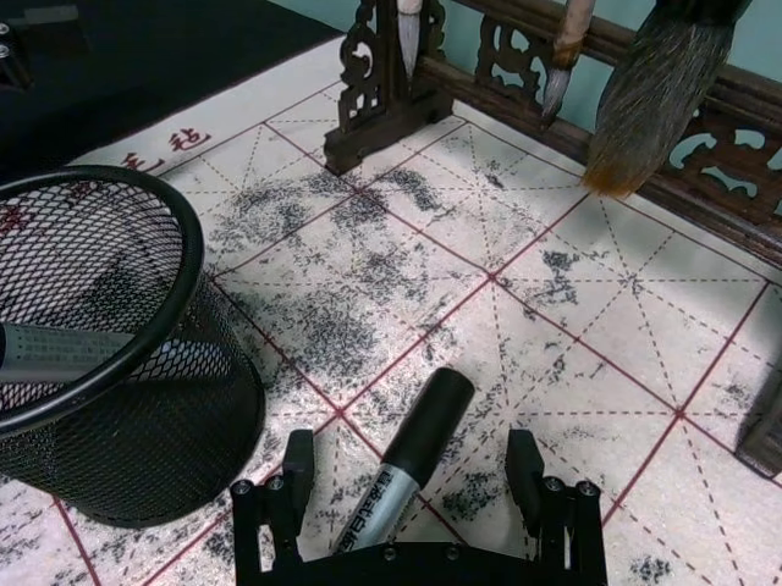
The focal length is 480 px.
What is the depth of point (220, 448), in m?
0.170
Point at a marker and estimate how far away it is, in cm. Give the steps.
Location: (417, 448)
Opposite edges: (384, 456), (428, 480)
Span in pixels = sqrt((428 - 384)^2 + (480 - 456)^2) = 50 px
Real span ≈ 1.8 cm
Distance = focal length * real span / span in pixels = 480 * 1.8 / 50 = 17.3 cm
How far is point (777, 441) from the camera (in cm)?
17.2
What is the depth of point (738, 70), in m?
0.160
